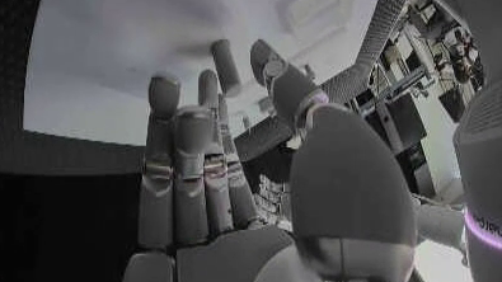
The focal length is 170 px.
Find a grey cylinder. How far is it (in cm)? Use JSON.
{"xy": [223, 57], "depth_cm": 12.4}
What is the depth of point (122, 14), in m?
0.079
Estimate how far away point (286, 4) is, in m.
0.141
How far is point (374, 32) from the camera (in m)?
0.260
